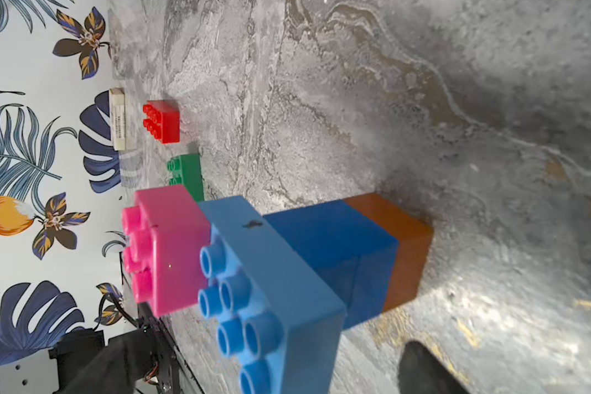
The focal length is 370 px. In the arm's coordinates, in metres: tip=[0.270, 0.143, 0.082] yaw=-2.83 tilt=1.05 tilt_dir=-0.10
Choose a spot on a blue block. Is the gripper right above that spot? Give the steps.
Blue block: pixel (277, 309)
Where the gripper would land: (272, 364)
Offset right in the picture ≈ 0.000 m
Offset up in the picture ≈ 0.015 m
Picture right, in the arm's axes = (cos(yaw), sin(yaw)) = (cos(-2.83), sin(-2.83)) = (-0.952, -0.307)
Picture up, in the arm's axes = (-sin(yaw), cos(yaw)) = (0.307, -0.952)
Move = offset right · picture right + offset up · picture up = 0.000 · (-0.952, -0.307) + 0.015 · (0.307, -0.952) = (0.005, -0.014) m
Target = tip + move = (0.270, 0.143) + (0.005, -0.014) = (0.275, 0.129) m
Length of the move = √(0.005² + (-0.014)²) = 0.015 m
Lined up (within 0.02 m)? 0.015 < 0.02, so yes
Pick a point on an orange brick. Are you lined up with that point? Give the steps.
Orange brick: pixel (413, 235)
Where the gripper would land: (272, 364)
Offset right in the picture ≈ -0.010 m (measured in the arm's xy plane; from this camera angle, the point appears right of the landing spot)
Offset up in the picture ≈ 0.019 m
Picture right, in the arm's axes = (cos(yaw), sin(yaw)) = (cos(-2.83), sin(-2.83)) = (-0.952, -0.307)
Picture up, in the arm's axes = (-sin(yaw), cos(yaw)) = (0.307, -0.952)
Move = offset right · picture right + offset up · picture up = -0.010 · (-0.952, -0.307) + 0.019 · (0.307, -0.952) = (0.015, -0.015) m
Target = tip + move = (0.270, 0.143) + (0.015, -0.015) = (0.285, 0.128) m
Length of the move = √(0.015² + (-0.015)²) = 0.021 m
Lined up (within 0.02 m)? 0.021 ≥ 0.02, so no
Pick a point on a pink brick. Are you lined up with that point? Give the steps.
Pink brick: pixel (166, 223)
Where the gripper would land: (272, 364)
Offset right in the picture ≈ -0.045 m
Offset up in the picture ≈ 0.025 m
Picture right, in the arm's axes = (cos(yaw), sin(yaw)) = (cos(-2.83), sin(-2.83)) = (-0.952, -0.307)
Picture up, in the arm's axes = (-sin(yaw), cos(yaw)) = (0.307, -0.952)
Move = offset right · picture right + offset up · picture up = -0.045 · (-0.952, -0.307) + 0.025 · (0.307, -0.952) = (0.051, -0.010) m
Target = tip + move = (0.270, 0.143) + (0.051, -0.010) = (0.321, 0.133) m
Length of the move = √(0.051² + (-0.010)²) = 0.052 m
Lined up (within 0.02 m)? 0.052 ≥ 0.02, so no
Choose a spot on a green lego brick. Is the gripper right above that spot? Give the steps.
Green lego brick: pixel (185, 166)
Where the gripper would land: (272, 364)
Offset right in the picture ≈ -0.249 m
Offset up in the picture ≈ 0.013 m
Picture right, in the arm's axes = (cos(yaw), sin(yaw)) = (cos(-2.83), sin(-2.83)) = (-0.952, -0.307)
Picture up, in the arm's axes = (-sin(yaw), cos(yaw)) = (0.307, -0.952)
Move = offset right · picture right + offset up · picture up = -0.249 · (-0.952, -0.307) + 0.013 · (0.307, -0.952) = (0.241, 0.064) m
Target = tip + move = (0.270, 0.143) + (0.241, 0.064) = (0.511, 0.207) m
Length of the move = √(0.241² + 0.064²) = 0.249 m
Lined up (within 0.02 m)? 0.249 ≥ 0.02, so no
